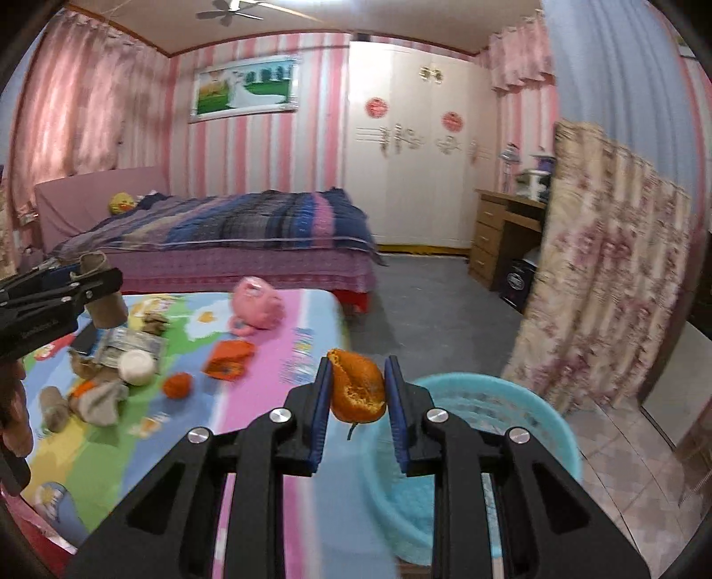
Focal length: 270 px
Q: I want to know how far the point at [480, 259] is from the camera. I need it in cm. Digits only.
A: 205.3
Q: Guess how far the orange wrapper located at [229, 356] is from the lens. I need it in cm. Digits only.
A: 33.7
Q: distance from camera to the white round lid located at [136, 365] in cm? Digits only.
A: 28.8
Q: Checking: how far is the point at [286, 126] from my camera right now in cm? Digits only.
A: 258.9
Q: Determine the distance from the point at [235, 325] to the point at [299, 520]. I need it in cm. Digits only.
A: 34.3
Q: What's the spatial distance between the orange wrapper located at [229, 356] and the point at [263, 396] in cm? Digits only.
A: 7.4
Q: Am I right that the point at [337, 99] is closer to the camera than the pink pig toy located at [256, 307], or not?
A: No
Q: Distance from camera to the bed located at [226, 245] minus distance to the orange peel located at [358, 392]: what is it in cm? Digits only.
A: 100.4
